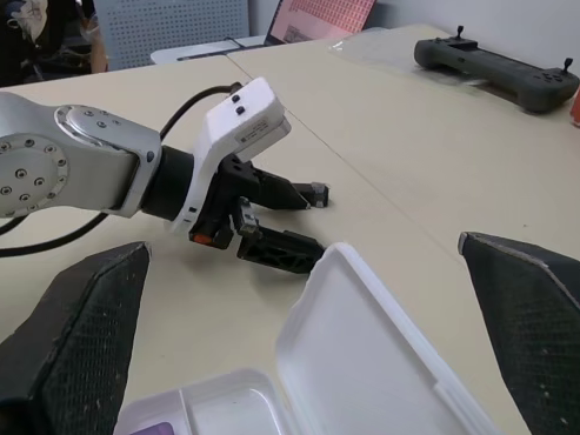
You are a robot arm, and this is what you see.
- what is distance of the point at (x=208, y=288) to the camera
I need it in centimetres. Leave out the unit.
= 31.9
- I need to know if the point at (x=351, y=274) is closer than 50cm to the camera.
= Yes
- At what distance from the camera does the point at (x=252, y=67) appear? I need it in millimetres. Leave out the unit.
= 693
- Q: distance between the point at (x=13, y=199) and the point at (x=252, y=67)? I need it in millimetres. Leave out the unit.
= 512
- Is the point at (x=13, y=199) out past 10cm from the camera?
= Yes
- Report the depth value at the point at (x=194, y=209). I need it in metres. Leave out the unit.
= 0.298
